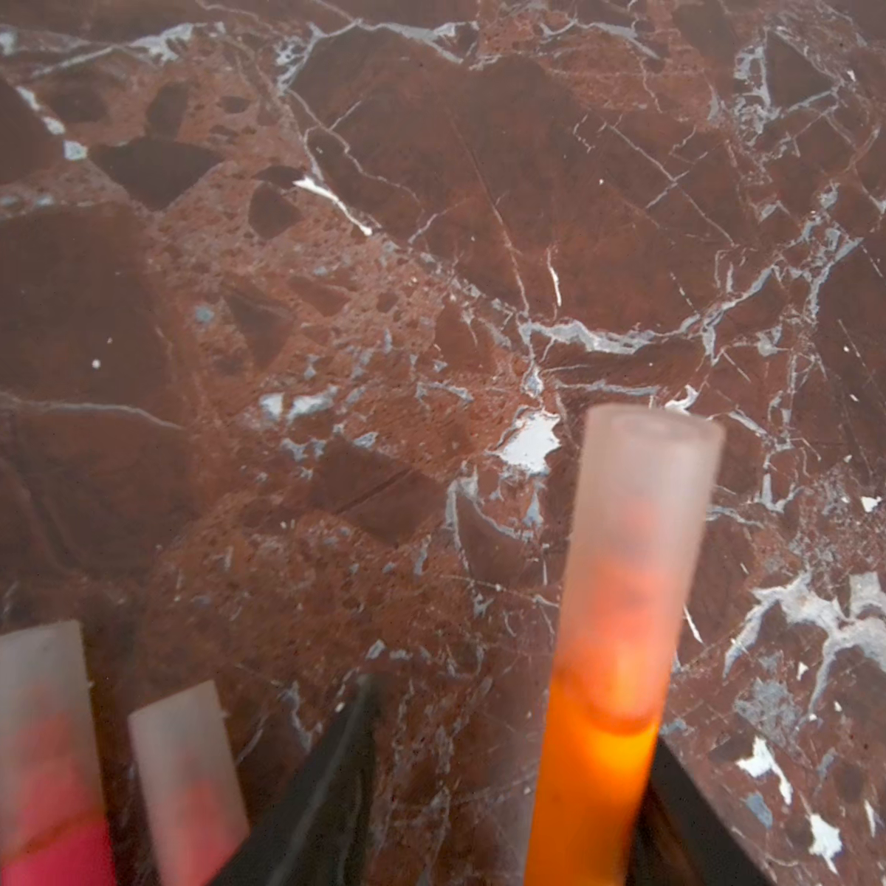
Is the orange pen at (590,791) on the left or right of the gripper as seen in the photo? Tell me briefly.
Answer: Relative to the end effector, the orange pen at (590,791) falls on the right.
